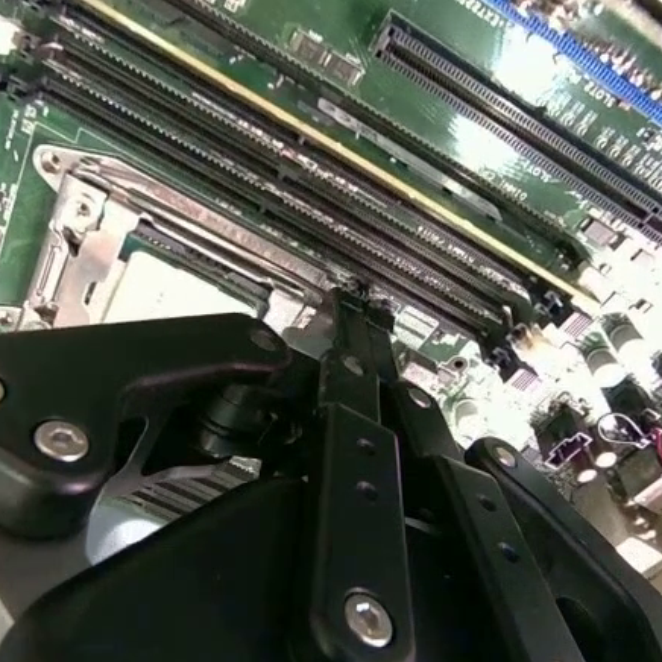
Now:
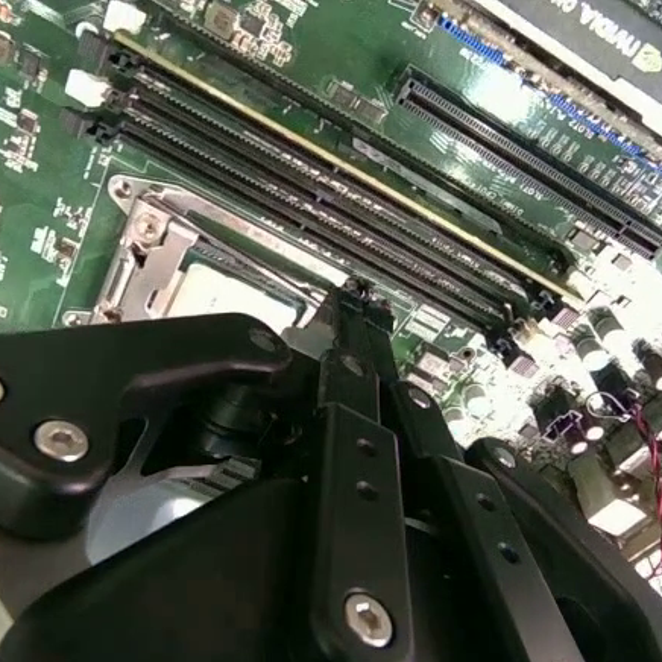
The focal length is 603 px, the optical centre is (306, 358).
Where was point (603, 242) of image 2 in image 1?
[622, 234]
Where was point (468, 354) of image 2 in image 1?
[460, 364]
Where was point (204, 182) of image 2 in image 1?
[146, 155]
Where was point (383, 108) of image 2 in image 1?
[359, 66]
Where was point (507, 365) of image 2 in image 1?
[505, 378]
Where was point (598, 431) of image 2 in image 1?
[610, 458]
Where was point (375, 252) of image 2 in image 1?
[350, 243]
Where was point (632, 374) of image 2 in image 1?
[651, 391]
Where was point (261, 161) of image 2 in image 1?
[214, 130]
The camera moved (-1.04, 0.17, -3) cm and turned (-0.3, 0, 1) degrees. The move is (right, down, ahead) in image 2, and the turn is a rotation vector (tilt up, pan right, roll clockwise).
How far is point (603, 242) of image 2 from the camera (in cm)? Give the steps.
Same point in image 1: (622, 234)
Lens distortion: small
With the camera's turn undone = (622, 234) rotated by (0.3, 0, -1) degrees = (620, 225)
Parallax in x = 620 - 603 = 17 px
Pixels from centre = 620 - 306 = 314 px
Depth = (focal length * move right - pixels from centre * move ahead) / parallax = (603 * (-1.04) - 314 * (-3)) / 17 = (-627.12 - (-942)) / 17 = 314.88 / 17 = 18.5 cm
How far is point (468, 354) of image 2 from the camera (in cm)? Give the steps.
Same point in image 1: (460, 364)
Lens distortion: small
With the camera's turn undone = (460, 364) rotated by (0.3, 0, -1) degrees = (460, 358)
Parallax in x = 460 - 468 = -8 px, too small to triangulate
Estimated depth: about 20.9 cm
